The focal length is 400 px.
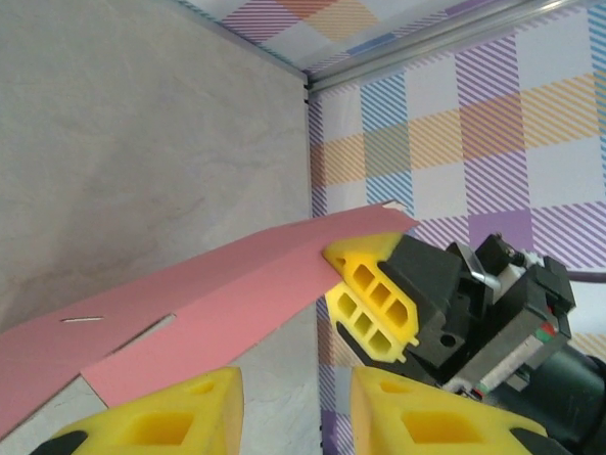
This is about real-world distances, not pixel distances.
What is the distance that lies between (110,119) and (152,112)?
57 mm

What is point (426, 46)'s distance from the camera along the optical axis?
672 millimetres

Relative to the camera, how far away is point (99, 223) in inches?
16.55

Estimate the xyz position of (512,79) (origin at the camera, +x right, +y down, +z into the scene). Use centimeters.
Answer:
(31.6, -22.4, 61.2)

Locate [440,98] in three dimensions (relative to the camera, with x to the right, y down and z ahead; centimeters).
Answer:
(23.0, -21.5, 67.7)

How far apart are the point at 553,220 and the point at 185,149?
0.52 m

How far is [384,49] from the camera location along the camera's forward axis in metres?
0.71

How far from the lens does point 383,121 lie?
0.74m

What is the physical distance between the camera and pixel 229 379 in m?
0.08

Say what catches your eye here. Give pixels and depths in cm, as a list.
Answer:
- paper box (208, 296): 14.8 cm

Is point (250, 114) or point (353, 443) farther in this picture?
point (353, 443)

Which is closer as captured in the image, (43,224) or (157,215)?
(43,224)

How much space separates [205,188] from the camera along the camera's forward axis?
542 millimetres

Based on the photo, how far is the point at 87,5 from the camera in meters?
0.43

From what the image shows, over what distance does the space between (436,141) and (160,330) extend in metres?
0.64

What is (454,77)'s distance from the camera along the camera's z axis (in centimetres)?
66.5

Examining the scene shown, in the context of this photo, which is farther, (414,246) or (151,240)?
(151,240)

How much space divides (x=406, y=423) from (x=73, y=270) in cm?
40.9
